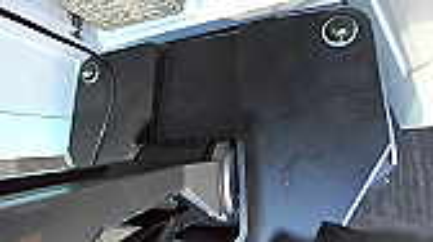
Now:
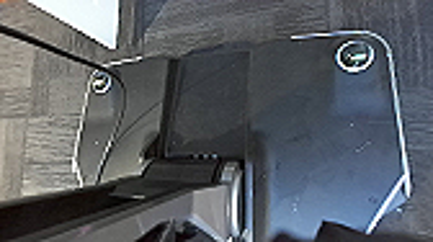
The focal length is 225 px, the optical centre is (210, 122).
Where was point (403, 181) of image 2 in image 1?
[390, 149]
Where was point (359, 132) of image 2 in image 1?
[346, 105]
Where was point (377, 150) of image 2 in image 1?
[364, 121]
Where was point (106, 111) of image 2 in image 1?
[97, 102]
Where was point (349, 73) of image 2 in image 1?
[334, 48]
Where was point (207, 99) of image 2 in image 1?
[197, 83]
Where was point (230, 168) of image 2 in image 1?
[222, 145]
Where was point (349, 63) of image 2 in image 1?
[334, 37]
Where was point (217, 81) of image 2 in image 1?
[206, 65]
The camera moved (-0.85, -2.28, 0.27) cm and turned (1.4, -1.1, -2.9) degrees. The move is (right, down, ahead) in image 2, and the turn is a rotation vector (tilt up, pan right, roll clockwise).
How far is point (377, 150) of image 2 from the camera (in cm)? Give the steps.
Match in image 1: (364, 121)
Lens distortion: small
Without the rotation = (364, 121) rotated by (-1.4, 1.1, 2.9) degrees = (370, 135)
Shift in y = 135 - 150 = -15 px
Pixels from centre = 135 - 122 = 13 px
Depth = (focal length × move down - pixels from centre × move ahead) / shift = (225 × (-2.28) - 13 × 0.27) / (-15) = (-513 - 3.51) / (-15) = -516.51 / (-15) = 34.4 cm
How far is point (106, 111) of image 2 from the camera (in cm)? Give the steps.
Match in image 1: (97, 102)
Lens distortion: small
Without the rotation = (97, 102) rotated by (-1.4, 1.1, 2.9) degrees = (104, 102)
Shift in y = 102 - 111 = -9 px, too small to triangulate
Depth by eye ≈ 52.9 cm
